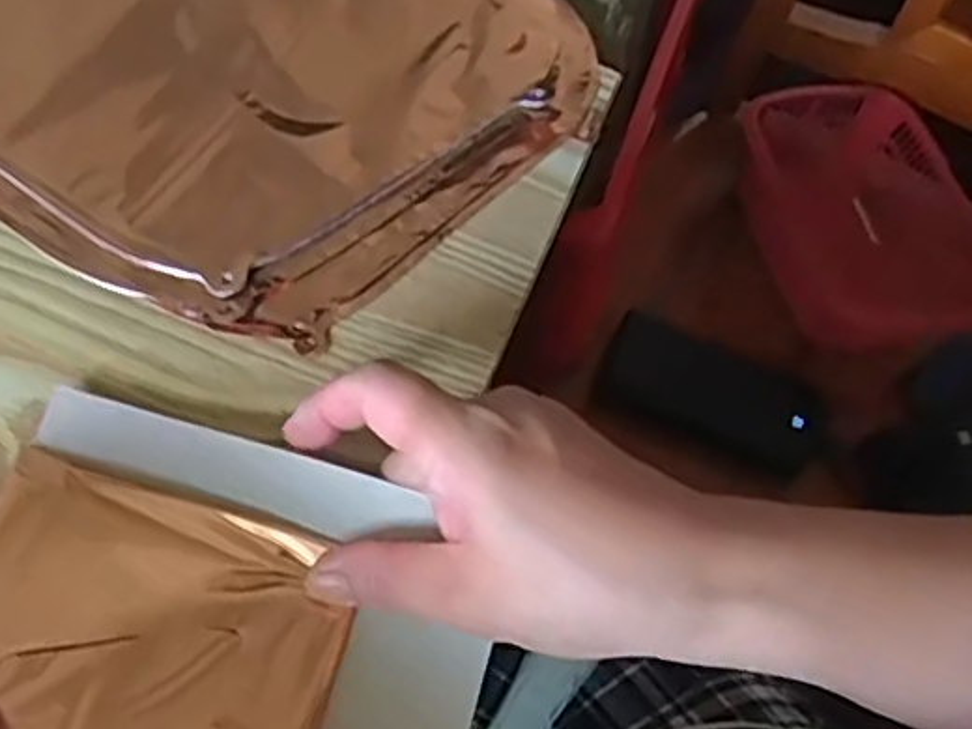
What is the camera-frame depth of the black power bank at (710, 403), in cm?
74.3
